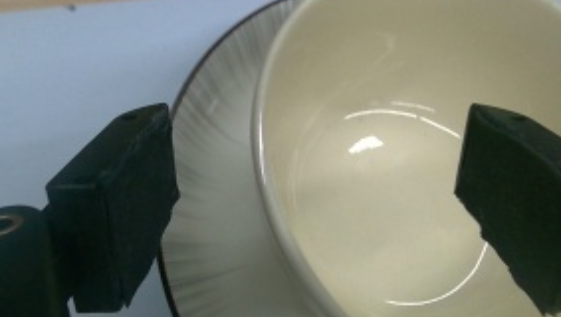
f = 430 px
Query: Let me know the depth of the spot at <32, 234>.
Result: 6.8 cm
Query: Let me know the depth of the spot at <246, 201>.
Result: 15.7 cm
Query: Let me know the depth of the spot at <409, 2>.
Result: 13.4 cm
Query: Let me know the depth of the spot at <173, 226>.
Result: 13.0 cm
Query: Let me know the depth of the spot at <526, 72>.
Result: 14.3 cm
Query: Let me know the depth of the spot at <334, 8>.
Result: 12.1 cm
